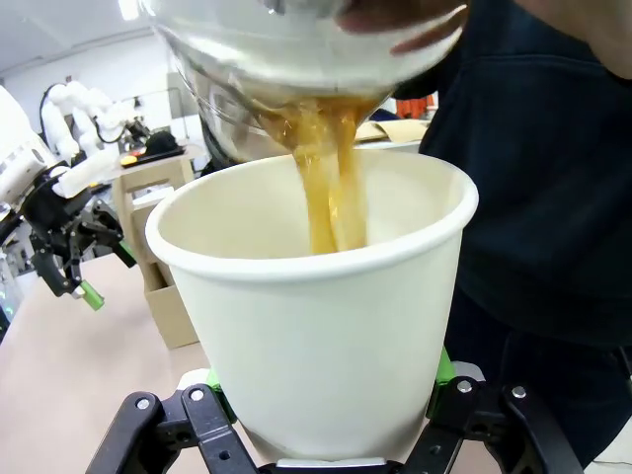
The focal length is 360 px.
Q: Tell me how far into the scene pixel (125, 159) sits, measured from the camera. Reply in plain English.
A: Measured from the camera, pixel (125, 159) is 1.87 meters away.
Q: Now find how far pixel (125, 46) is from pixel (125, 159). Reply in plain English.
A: A straight line from pixel (125, 159) to pixel (125, 46) would be 4.45 meters long.
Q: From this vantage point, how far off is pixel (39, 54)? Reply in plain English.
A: Seen from the camera, pixel (39, 54) lies at a depth of 3.69 meters.
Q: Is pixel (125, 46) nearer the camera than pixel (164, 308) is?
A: no
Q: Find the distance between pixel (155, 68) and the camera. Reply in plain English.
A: The picture puts pixel (155, 68) at a depth of 5.07 meters.
